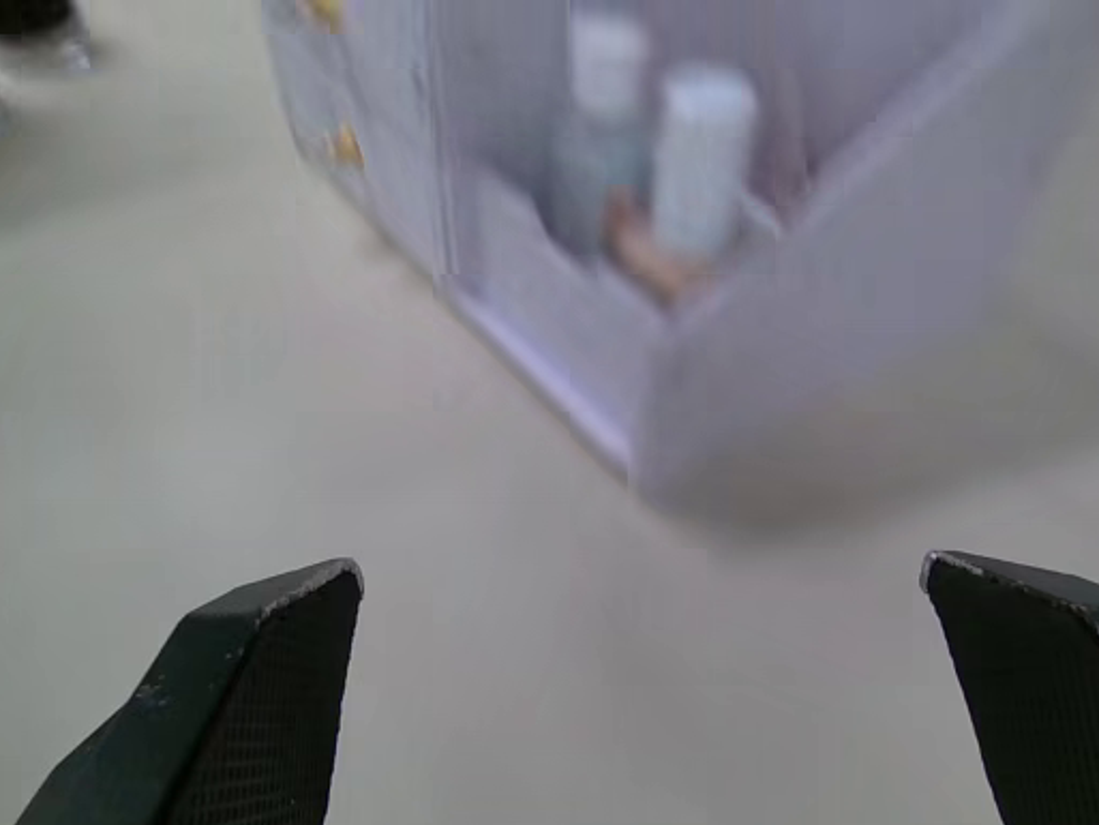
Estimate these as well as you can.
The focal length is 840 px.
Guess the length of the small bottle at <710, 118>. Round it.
About 0.05 m.
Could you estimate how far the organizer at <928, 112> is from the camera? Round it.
About 0.23 m.
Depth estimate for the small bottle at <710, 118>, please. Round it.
About 0.21 m.
